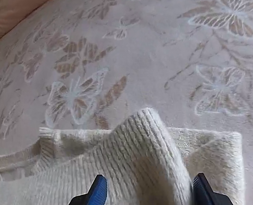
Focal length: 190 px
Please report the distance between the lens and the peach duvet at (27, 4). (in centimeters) 73.3 centimeters
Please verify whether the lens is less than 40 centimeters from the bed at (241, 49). yep
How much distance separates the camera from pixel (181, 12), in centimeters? 27.9 centimeters
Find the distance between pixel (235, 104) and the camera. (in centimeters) 16.6 centimeters
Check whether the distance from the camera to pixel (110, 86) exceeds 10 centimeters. yep
